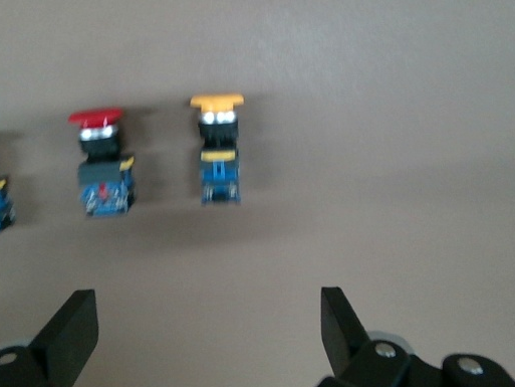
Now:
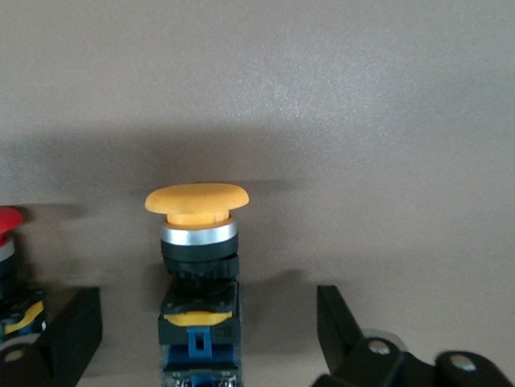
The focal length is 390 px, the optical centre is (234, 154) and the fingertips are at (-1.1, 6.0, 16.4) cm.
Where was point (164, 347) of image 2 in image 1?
[201, 171]
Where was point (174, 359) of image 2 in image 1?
[206, 177]
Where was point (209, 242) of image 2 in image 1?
[222, 122]
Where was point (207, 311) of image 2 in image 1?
[222, 151]
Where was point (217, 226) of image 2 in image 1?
[227, 111]
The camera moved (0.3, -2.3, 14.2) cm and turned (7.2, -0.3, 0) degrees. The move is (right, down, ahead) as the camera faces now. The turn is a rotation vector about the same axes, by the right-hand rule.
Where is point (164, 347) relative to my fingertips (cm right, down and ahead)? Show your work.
Same point in image 1: (201, 171)
Lens distortion: small
Without the rotation = (201, 171) rotated by (-7.2, 0.3, 0) degrees = (203, 221)
Parallax in y = 221 - 347 = -126 px
Pixels from centre = 221 - 154 = 67 px
Depth = (focal length · move down - pixels from centre · move ahead) / parallax = (390 · (-2.3) - 67 · 14.2) / (-126) = (-897 - 951.4) / (-126) = -1848.4 / (-126) = 14.7 cm
Right of the camera = (x - centre x) · depth / focal length = (164 - 234) · 14.7 / 390 = -2.6 cm
Down from the camera = (y - centre y) · depth / focal length = (347 - 154) · 14.7 / 390 = 7.3 cm
Offset = (right, down, depth) - fingertips = (-2.6, 7.3, 14.7) - (-1.1, 6.0, 16.4) = (-1.5, 1.3, -1.7) cm
Between the fingers? maybe
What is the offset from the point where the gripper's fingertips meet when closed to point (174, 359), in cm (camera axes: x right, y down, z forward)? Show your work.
Same point in image 1: (206, 177)
Lens distortion: small
Without the rotation = (206, 177) rotated by (-7.2, 0.3, 0) degrees = (208, 227)
Parallax in y = 227 - 359 = -132 px
Pixels from centre = 227 - 154 = 73 px
Depth = (focal length · move down - pixels from centre · move ahead) / parallax = (390 · (-2.3) - 73 · 14.2) / (-132) = (-897 - 1036.6) / (-132) = -1933.6 / (-132) = 14.6 cm
Right of the camera = (x - centre x) · depth / focal length = (174 - 234) · 14.6 / 390 = -2.2 cm
Down from the camera = (y - centre y) · depth / focal length = (359 - 154) · 14.6 / 390 = 7.7 cm
Offset = (right, down, depth) - fingertips = (-2.2, 7.7, 14.6) - (-1.1, 6.0, 16.4) = (-1.1, 1.7, -1.8) cm
Between the fingers? maybe
